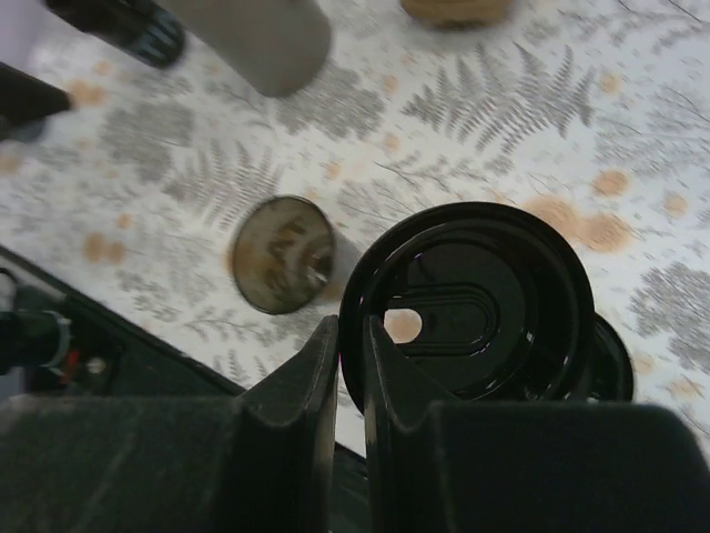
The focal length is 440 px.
the surface at (149,224) or the surface at (384,201) in front - the surface at (384,201)
dist the surface at (641,247) to the surface at (384,201) - 20.6 centimetres
the surface at (325,90) distance from the surface at (149,224) - 25.1 centimetres
farther from viewpoint the surface at (62,164) vs the surface at (325,90) - the surface at (62,164)
the surface at (306,163) distance from lens - 43.1 centimetres
line length the surface at (62,164) to the surface at (306,163) - 36.7 centimetres
the surface at (641,247) camera distance - 31.8 centimetres
